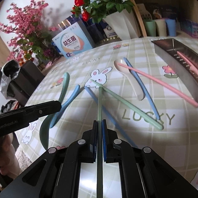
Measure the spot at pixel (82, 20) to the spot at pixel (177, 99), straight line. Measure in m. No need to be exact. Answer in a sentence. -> The direct distance between the spot at pixel (82, 20) and the spot at pixel (177, 99) works out to 0.74 metres.
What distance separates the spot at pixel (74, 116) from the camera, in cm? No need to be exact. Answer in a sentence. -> Relative to the camera, the spot at pixel (74, 116) sits at a depth of 21 centimetres.
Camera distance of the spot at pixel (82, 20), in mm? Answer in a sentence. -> Relative to the camera, the spot at pixel (82, 20) sits at a depth of 507 millimetres.
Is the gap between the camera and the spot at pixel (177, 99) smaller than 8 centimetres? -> no
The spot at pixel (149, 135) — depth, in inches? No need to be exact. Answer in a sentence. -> The camera is separated from the spot at pixel (149, 135) by 5 inches.
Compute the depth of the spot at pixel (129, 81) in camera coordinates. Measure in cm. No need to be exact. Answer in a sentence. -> The spot at pixel (129, 81) appears at a camera distance of 21 centimetres.
